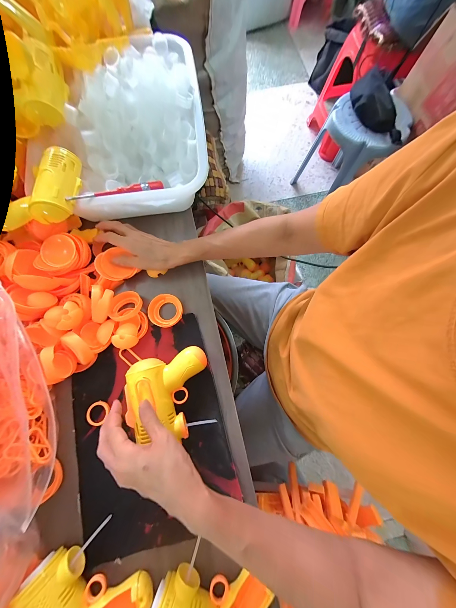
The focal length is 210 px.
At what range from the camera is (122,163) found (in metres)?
0.382

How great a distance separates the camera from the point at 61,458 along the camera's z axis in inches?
13.00

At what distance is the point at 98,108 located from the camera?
1.126 feet

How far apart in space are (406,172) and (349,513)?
0.639m

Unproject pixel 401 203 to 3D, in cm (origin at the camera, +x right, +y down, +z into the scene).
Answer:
(14.7, -8.5, 17.3)

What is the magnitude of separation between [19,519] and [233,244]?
477mm

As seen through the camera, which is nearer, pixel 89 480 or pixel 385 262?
pixel 385 262

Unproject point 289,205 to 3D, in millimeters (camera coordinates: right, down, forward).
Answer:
(394, -630, 1311)

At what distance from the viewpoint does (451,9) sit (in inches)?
28.11

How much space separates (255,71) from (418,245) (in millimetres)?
2311

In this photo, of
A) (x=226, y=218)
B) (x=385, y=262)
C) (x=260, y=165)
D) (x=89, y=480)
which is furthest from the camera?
(x=260, y=165)

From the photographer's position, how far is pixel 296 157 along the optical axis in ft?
4.533

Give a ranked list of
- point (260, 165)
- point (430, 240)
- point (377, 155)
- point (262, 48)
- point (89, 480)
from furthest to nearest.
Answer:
point (262, 48) → point (260, 165) → point (377, 155) → point (89, 480) → point (430, 240)

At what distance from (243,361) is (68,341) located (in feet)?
1.260

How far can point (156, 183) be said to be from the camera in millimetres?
372

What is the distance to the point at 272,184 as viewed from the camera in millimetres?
1314

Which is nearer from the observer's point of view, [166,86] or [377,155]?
[166,86]

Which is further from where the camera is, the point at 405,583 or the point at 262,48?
the point at 262,48

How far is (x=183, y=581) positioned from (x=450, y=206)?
485 mm

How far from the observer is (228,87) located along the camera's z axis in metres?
0.910

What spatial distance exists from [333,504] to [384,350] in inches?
18.78

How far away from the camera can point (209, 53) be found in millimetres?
737

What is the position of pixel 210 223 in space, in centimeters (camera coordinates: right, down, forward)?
(-5.9, -27.2, 69.2)
